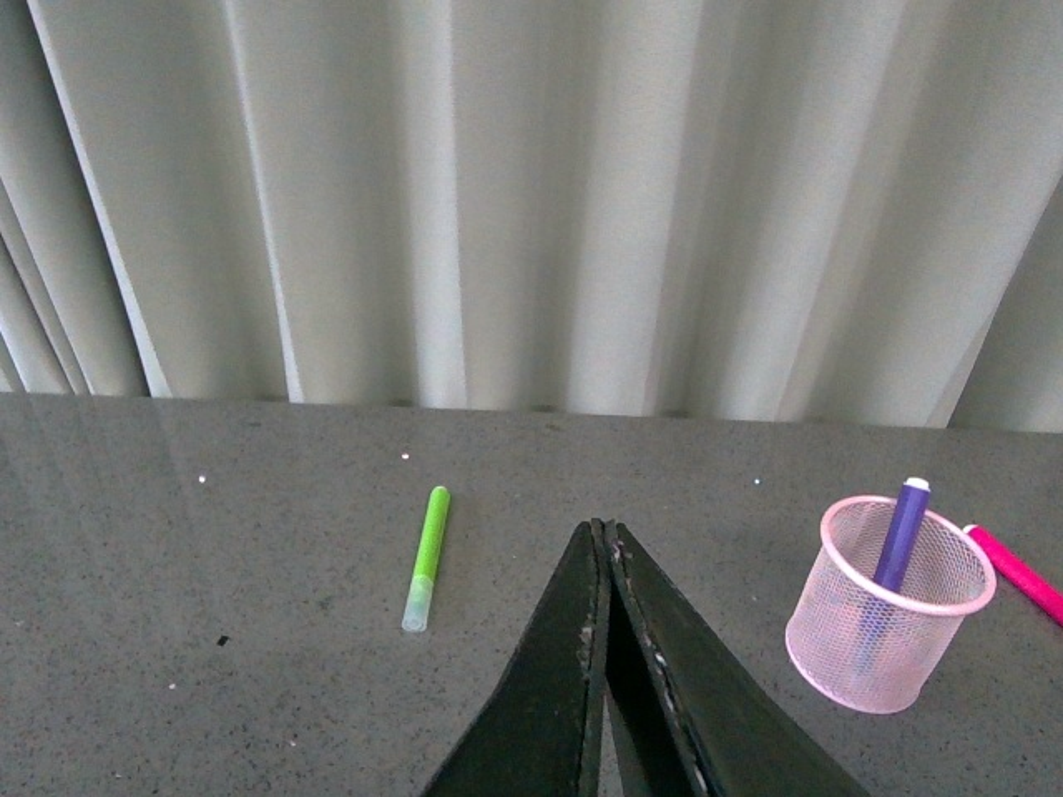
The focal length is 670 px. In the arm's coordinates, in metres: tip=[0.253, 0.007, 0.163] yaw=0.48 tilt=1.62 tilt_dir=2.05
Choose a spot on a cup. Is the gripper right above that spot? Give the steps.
Cup: at (866, 643)
Where the gripper would land: below the picture
Error right in the picture: about 0.183 m
Error up in the picture: about 0.180 m
Picture right, in the arm's axes = (cos(yaw), sin(yaw)) = (cos(0.48), sin(0.48)) = (0.887, 0.462)
Picture up, in the arm's axes = (-sin(yaw), cos(yaw)) = (-0.462, 0.887)
Move = error right * picture right + error up * picture up = 0.183 * (0.887, 0.462) + 0.180 * (-0.462, 0.887) = (0.079, 0.244) m
New position = tip + move = (0.253, 0.007) + (0.079, 0.244) = (0.332, 0.251) m
Distance to move = sqrt(0.079^2 + 0.244^2) = 0.256 m
Lined up (within 0.02 m)? 0.256 >= 0.02, so no
